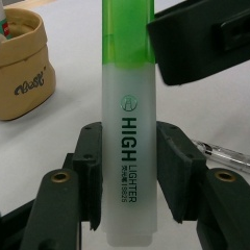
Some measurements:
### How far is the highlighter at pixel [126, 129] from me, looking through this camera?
Depth: 3.3 inches.

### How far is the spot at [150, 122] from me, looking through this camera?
Depth: 3.4 inches.

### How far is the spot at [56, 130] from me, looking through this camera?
Depth: 8.4 inches.

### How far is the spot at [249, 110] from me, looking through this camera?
Depth: 9.9 inches.

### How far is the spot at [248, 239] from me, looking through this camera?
Depth: 1.9 inches.

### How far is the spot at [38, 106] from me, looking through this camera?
Depth: 9.2 inches.

